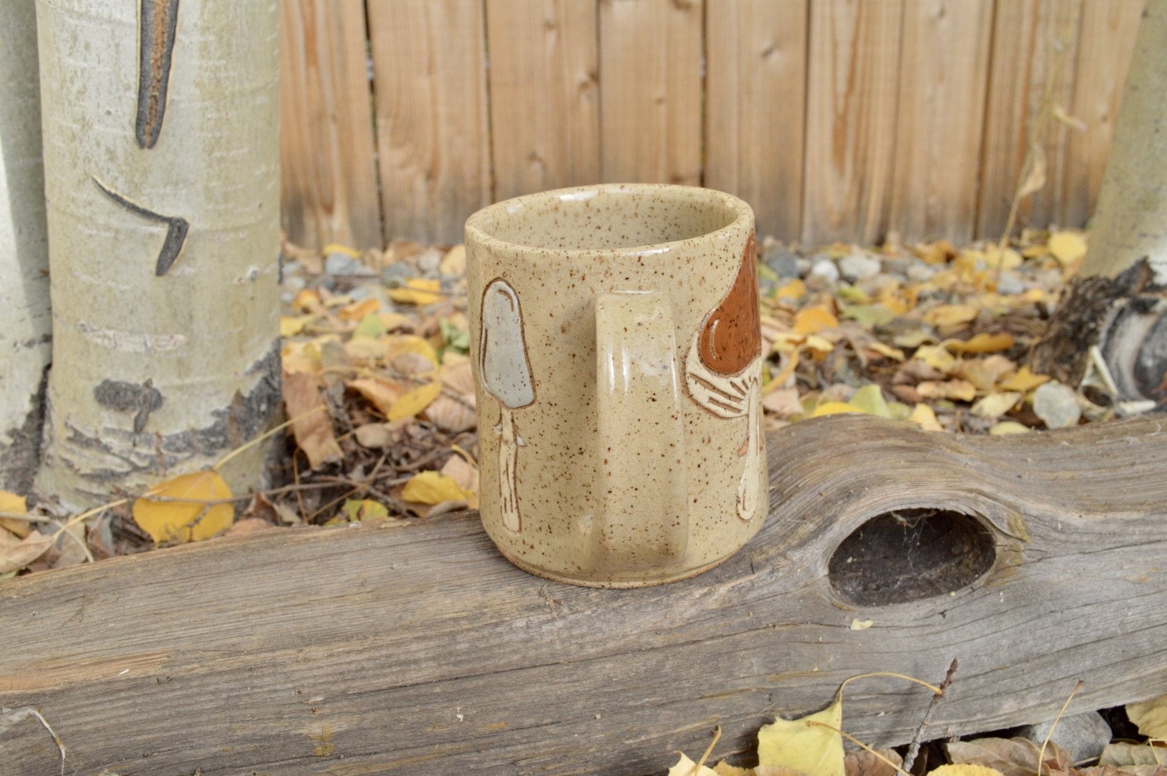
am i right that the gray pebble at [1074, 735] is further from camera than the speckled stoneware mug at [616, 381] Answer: Yes
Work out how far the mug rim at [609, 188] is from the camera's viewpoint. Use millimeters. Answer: Roughly 498mm
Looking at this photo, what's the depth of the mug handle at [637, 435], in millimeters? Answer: Roughly 430mm
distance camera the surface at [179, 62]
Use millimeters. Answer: Roughly 510mm
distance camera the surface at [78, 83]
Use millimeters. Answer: Roughly 510mm
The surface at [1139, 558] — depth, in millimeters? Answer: Roughly 502mm
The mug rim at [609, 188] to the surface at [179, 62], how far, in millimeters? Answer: Roughly 140mm
